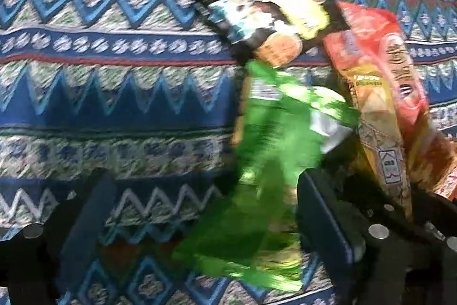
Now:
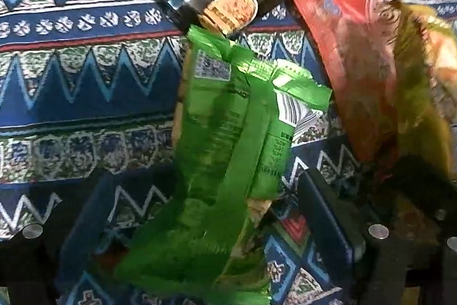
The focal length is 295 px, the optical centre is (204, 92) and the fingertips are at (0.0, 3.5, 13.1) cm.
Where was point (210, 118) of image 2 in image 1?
[263, 127]
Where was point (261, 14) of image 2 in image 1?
[302, 53]
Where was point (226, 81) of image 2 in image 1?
[276, 101]
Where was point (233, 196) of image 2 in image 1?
[277, 189]
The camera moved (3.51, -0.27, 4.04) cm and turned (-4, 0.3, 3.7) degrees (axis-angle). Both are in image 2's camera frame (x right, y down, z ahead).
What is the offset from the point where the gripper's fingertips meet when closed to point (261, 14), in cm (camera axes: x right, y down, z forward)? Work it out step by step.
In image 1: (302, 53)
Lens distortion: too large to triangulate
Estimated depth ~ 16.8 cm
Right of the camera ~ 3.4 cm
Down from the camera ~ -4.6 cm
From the fingertips = (right, down, depth) - fingertips = (3.4, -4.6, 16.8) - (0.0, 3.5, 13.1) = (3.4, -8.1, 3.7) cm
Between the fingers? no
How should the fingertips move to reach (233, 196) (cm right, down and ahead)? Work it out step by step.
In image 1: (277, 189)
Lens distortion: too large to triangulate
Estimated depth ~ 11.6 cm
Right of the camera ~ 1.2 cm
Down from the camera ~ 4.3 cm
From the fingertips = (right, down, depth) - fingertips = (1.2, 4.3, 11.6) - (0.0, 3.5, 13.1) = (1.2, 0.8, -1.5) cm
Between the fingers? yes
